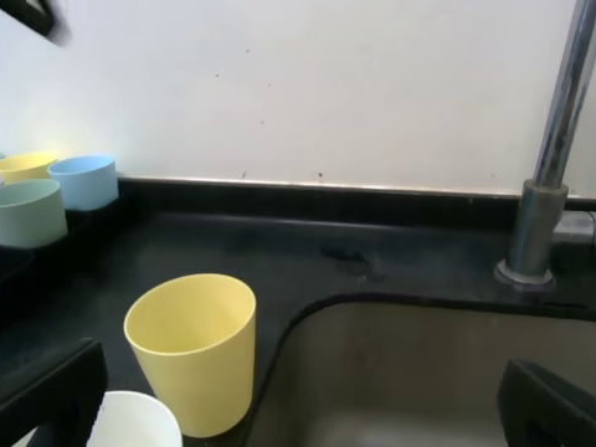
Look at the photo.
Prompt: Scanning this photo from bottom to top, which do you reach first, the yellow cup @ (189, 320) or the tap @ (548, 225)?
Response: the yellow cup

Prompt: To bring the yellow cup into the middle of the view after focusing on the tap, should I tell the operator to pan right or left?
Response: left

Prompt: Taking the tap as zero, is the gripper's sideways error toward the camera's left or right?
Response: left

